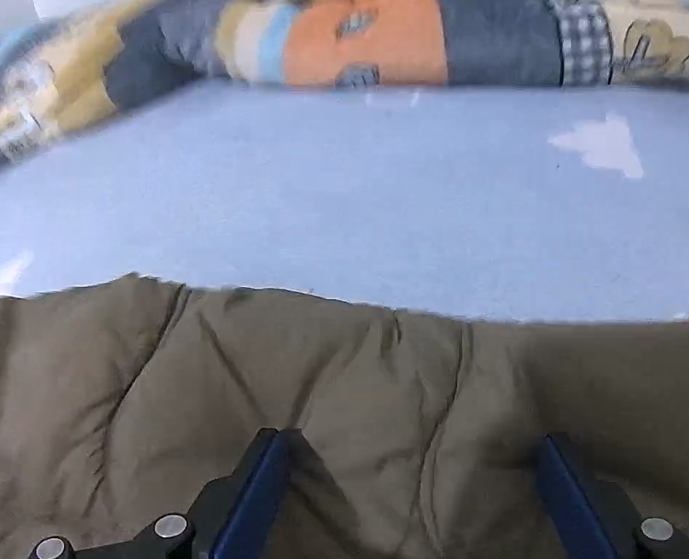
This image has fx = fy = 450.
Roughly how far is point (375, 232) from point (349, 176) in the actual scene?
approximately 6.8 centimeters
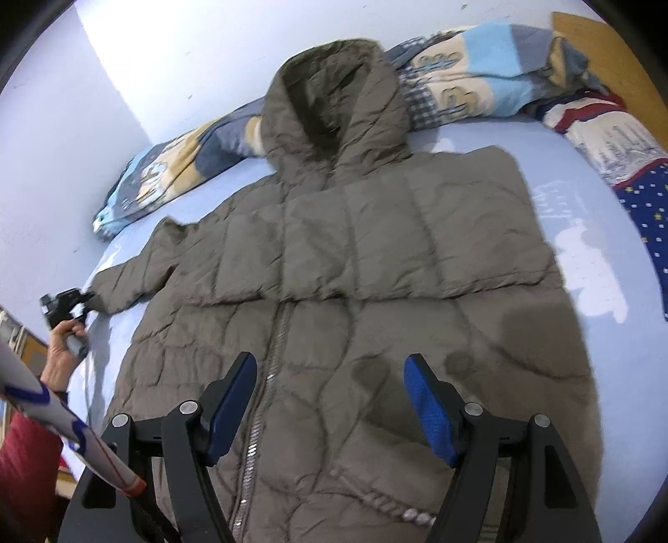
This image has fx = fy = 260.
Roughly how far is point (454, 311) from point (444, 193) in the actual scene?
approximately 12.5 centimeters
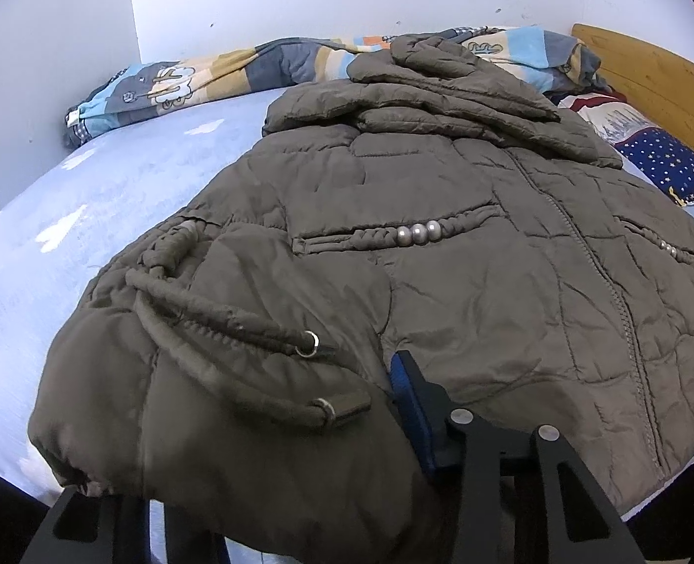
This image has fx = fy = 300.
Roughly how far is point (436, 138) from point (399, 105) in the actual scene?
approximately 4.9 centimeters
